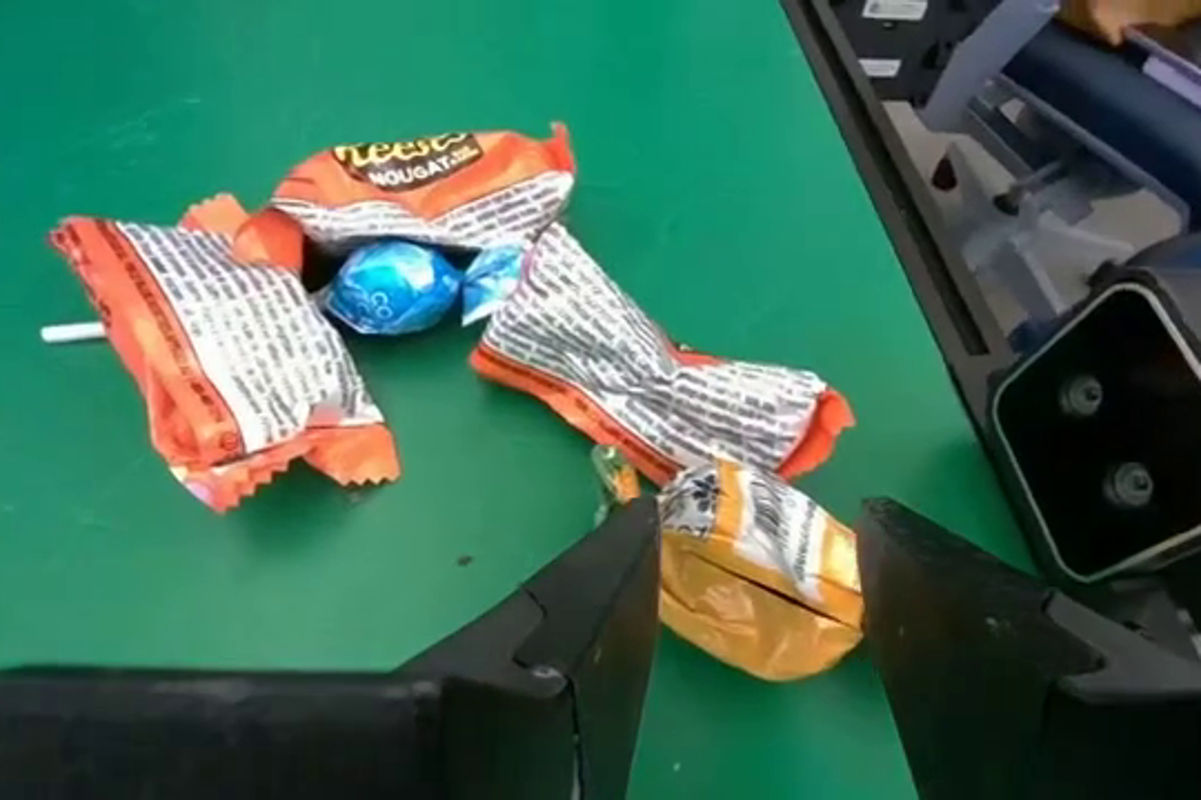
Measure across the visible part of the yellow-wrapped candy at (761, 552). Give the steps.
Real size ≈ 3.2 cm
Edges: (761, 474), (761, 678)
Size in the image = 678 − 474 = 204 px
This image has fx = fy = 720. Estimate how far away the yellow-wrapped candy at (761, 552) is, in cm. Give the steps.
Distance = focal length × real size ÷ size in the image = 720 × 3.2 ÷ 204 = 11.3 cm
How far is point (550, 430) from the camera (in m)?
0.145
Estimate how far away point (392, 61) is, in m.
0.204
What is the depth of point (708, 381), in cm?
13.1
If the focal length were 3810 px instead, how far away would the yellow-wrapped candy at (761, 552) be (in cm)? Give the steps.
Distance = focal length × real size ÷ size in the image = 3810 × 3.2 ÷ 204 = 59.8 cm
